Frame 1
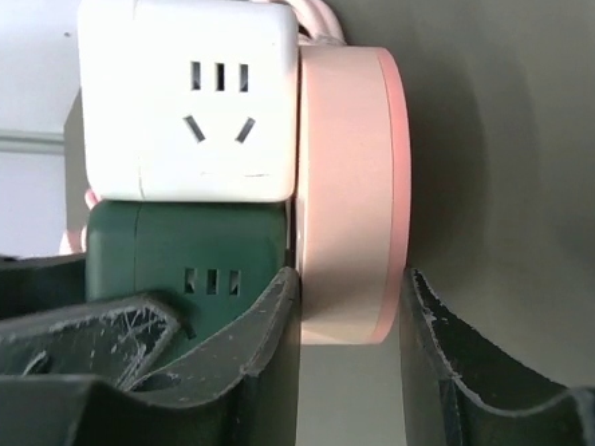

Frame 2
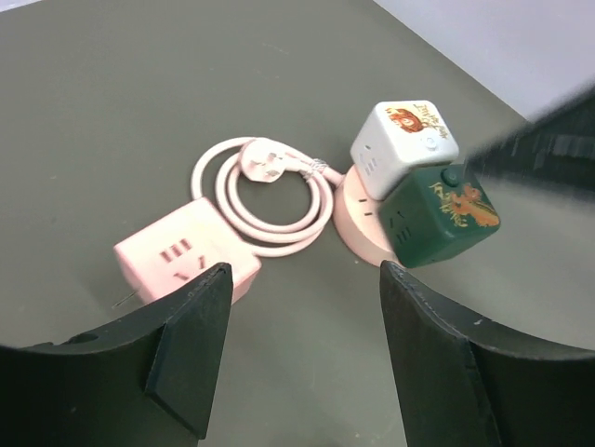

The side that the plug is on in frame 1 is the left.
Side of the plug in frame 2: right.
